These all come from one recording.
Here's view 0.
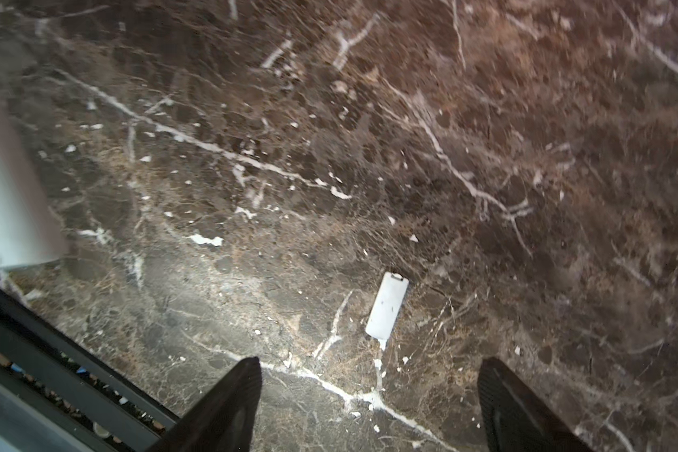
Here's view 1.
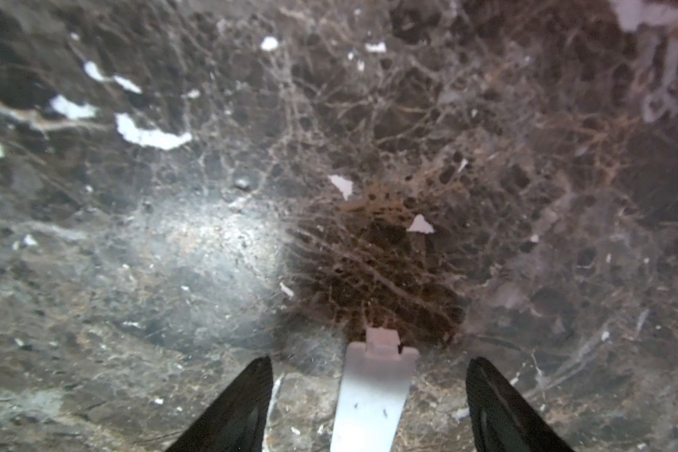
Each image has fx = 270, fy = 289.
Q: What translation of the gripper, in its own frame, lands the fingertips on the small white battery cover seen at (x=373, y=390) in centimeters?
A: Relative to the jaws and in their own frame, the small white battery cover seen at (x=373, y=390) is 0.3 cm right, 0.9 cm down and 0.0 cm forward.
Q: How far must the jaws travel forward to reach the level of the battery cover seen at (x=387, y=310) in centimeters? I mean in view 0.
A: For the fingertips to be even with the battery cover seen at (x=387, y=310), the arm must advance 13.5 cm.
